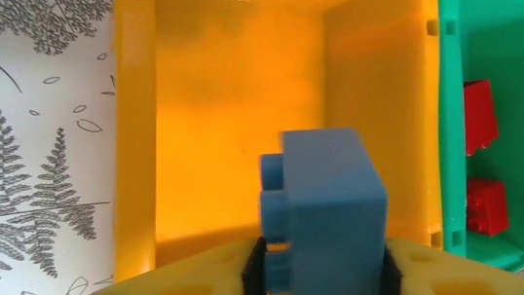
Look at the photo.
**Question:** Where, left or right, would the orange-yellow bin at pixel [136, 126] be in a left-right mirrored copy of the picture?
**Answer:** right

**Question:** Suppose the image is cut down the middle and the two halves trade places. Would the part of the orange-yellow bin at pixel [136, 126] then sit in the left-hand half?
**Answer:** no

